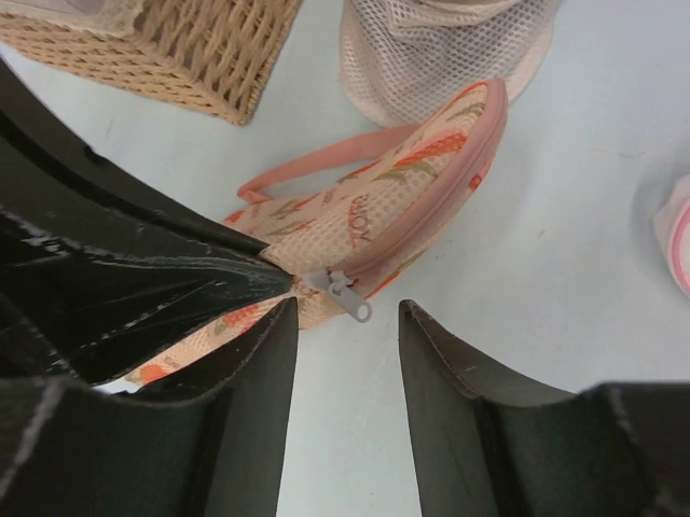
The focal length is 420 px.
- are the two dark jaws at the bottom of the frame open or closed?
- open, with a gap between them
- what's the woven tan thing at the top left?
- It looks like a wicker-style basket.
- Give the depth of the pink strap at (x=314, y=167) relative to the camera. Answer in mm.
- 363 mm
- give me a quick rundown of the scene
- Black gripper jaws reach in from the left and bottom over a pale, lightly marked surface. A patterned orange and cream mesh pouch with pink trim lies in the middle, with its zipper pull near the tip of the left jaw. There's a woven basket at the top left, a white mesh item at the top, and part of a pink and white item at the right edge.
